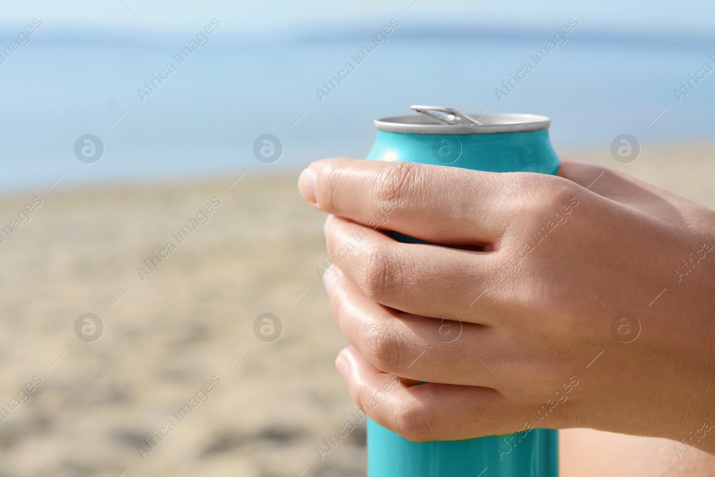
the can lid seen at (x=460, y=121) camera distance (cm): 25.9
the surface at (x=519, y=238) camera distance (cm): 21.5
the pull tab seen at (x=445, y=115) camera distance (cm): 27.1
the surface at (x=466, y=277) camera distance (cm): 21.7
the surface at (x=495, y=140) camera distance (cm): 23.8
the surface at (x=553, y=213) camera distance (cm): 21.3
